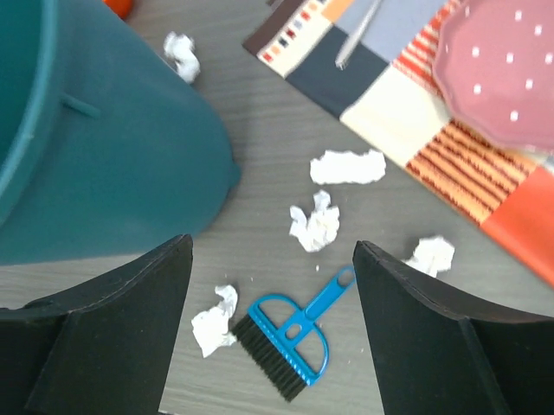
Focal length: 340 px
1. If a hook dragged the placemat near (394, 114) horizontally until it lined up with the picture's centre, would it move left or right?
[A] left
[B] right
A
2. Relative to the handle, which way, right or left in the camera view, is the gripper's sideways misalignment?
[A] right
[B] left
B
